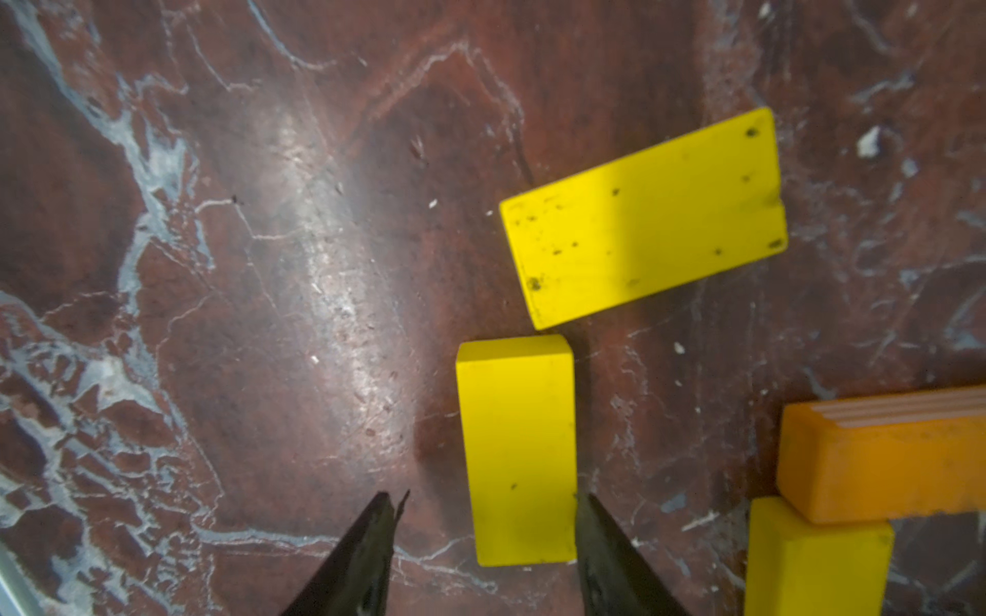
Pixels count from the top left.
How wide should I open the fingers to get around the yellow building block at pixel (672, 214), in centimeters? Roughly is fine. 3 cm
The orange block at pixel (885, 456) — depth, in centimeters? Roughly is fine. 9 cm
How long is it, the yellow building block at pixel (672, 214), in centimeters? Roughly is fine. 6 cm
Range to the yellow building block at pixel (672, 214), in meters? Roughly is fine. 0.08 m
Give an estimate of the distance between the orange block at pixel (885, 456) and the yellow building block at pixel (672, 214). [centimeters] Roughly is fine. 9 cm
